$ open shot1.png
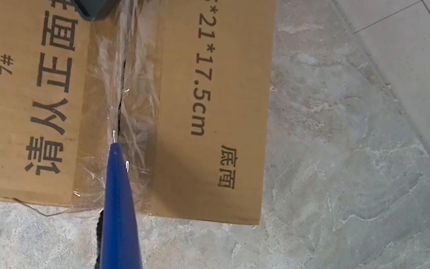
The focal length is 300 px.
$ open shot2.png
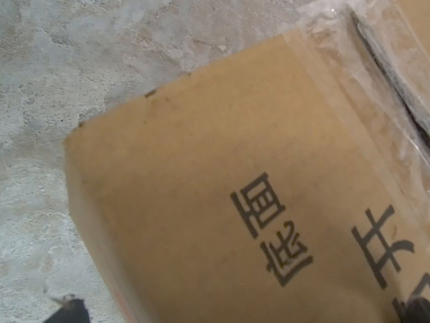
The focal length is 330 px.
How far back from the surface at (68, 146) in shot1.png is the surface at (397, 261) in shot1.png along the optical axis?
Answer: ~16.0 inches
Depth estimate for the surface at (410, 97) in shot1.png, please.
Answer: ~23.9 inches
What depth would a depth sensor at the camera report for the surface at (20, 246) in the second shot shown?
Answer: ~8.9 inches
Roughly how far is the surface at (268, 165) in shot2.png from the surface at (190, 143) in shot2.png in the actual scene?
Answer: ~0.8 inches
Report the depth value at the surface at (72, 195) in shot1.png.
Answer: ~6.1 inches
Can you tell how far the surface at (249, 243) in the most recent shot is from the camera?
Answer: ~3.2 inches
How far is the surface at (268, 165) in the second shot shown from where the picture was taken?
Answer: ~3.4 inches
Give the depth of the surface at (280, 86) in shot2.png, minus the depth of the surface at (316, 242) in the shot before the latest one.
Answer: -15.5 inches
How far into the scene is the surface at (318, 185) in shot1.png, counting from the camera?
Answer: ~19.7 inches
